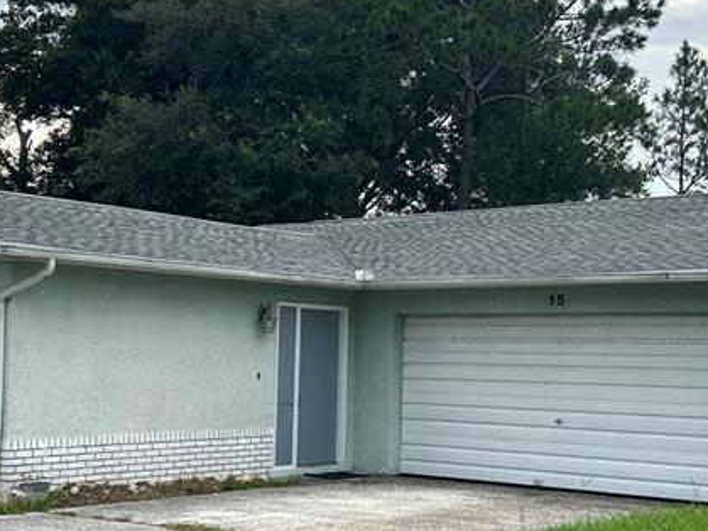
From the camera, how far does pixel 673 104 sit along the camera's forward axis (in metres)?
33.7

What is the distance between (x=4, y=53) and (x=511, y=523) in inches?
1109

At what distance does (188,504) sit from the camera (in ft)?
35.2

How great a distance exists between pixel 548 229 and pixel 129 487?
649 cm

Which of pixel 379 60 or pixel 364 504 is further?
pixel 379 60

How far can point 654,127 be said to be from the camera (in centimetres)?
3269

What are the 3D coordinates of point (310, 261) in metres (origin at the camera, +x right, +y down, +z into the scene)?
(-0.53, -0.05, 13.86)

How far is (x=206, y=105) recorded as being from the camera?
93.8ft

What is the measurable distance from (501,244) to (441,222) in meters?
2.79

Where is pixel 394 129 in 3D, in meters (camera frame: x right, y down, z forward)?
(1.07, -3.54, 29.84)

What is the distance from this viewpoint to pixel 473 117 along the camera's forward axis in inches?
1174

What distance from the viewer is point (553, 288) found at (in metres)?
12.4

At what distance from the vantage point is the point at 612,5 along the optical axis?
30269 mm

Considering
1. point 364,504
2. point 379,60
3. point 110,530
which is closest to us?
point 110,530

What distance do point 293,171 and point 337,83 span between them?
3.28m

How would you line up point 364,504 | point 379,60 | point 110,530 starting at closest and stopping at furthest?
point 110,530
point 364,504
point 379,60

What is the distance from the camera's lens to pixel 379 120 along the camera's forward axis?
29167 mm

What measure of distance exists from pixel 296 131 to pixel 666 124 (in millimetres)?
12070

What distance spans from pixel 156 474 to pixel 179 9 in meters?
19.8

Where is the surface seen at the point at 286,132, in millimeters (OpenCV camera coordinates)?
(-1643, -3230, 27945)

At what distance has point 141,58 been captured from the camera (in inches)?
1203

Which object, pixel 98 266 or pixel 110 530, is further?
pixel 98 266
